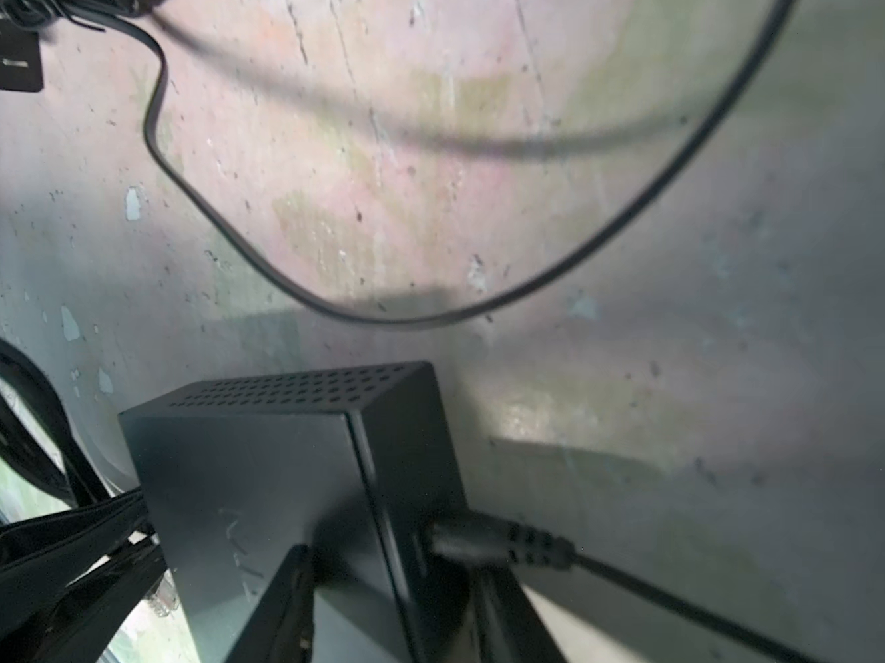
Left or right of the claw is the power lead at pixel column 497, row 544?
right
